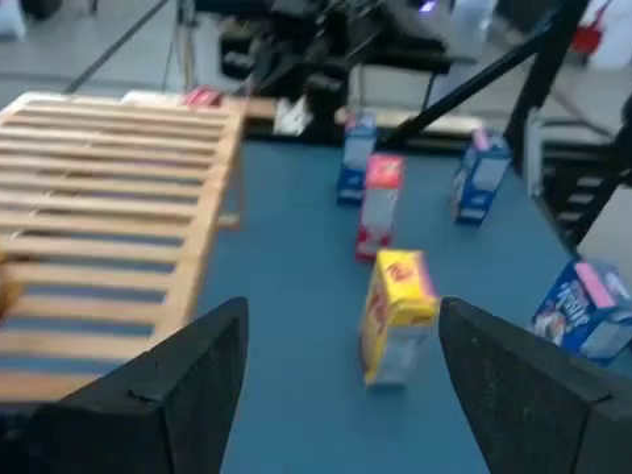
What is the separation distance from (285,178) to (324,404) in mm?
386

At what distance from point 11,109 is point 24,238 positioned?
9.01 inches

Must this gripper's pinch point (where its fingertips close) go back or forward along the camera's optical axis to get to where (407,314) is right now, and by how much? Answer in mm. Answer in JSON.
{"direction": "forward", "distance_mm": 243}

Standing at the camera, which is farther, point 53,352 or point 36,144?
point 36,144

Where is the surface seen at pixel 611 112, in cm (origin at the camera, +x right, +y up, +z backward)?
(216.1, 90.9, -314.8)

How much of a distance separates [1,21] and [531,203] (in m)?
4.088

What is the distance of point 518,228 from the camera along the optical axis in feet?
2.138

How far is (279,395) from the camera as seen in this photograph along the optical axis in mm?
407

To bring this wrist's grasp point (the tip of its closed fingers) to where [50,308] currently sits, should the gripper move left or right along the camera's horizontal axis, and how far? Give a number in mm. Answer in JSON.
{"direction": "left", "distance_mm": 171}

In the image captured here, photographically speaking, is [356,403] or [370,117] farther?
[370,117]

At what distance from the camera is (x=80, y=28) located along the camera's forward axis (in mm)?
3612

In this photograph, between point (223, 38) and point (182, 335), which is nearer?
point (182, 335)

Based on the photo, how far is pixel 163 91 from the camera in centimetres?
286.2

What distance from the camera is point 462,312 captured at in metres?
0.095

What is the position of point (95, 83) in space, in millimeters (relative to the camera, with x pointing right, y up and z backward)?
(-1498, 1040, -2850)

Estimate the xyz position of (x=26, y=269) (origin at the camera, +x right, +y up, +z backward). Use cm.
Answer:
(-19.4, -2.2, -27.9)

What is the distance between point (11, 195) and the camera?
33.9 cm

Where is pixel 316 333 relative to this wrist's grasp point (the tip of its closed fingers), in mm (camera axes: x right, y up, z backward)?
(-7, -86, -357)

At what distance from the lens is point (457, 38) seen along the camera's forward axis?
1.158 m

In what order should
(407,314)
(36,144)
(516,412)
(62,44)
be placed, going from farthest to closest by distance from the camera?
(62,44) > (36,144) > (407,314) > (516,412)

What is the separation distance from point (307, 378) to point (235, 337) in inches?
13.98

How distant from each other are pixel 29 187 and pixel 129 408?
14.75 inches

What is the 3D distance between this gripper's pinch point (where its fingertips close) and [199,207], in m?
0.266

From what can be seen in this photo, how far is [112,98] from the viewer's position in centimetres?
272.3

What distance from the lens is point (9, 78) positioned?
9.159 ft

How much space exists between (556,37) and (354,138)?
14.86 inches

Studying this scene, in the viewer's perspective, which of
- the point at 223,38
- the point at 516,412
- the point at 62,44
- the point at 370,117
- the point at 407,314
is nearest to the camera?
the point at 516,412
